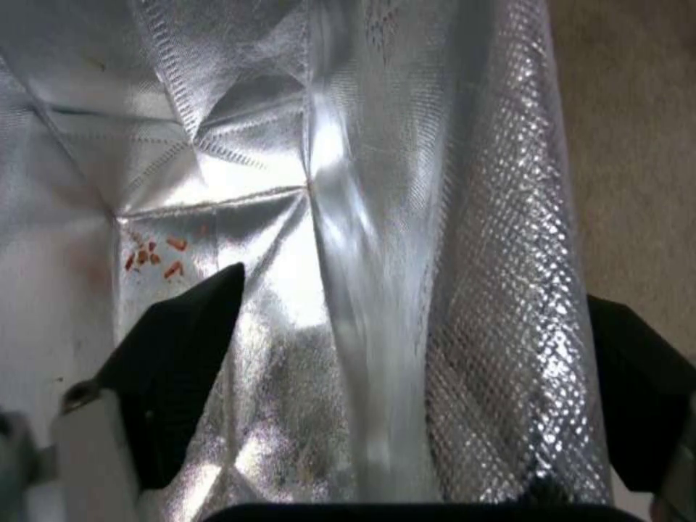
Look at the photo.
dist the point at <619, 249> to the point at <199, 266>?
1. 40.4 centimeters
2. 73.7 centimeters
1.

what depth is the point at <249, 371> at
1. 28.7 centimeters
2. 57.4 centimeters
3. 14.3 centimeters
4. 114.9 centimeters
1.

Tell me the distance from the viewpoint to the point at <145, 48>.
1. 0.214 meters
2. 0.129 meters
1.

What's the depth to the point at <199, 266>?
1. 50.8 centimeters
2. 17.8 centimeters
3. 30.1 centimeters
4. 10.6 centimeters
3.

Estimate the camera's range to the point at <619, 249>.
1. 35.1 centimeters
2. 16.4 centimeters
1.

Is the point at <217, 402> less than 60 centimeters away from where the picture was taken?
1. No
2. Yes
2.

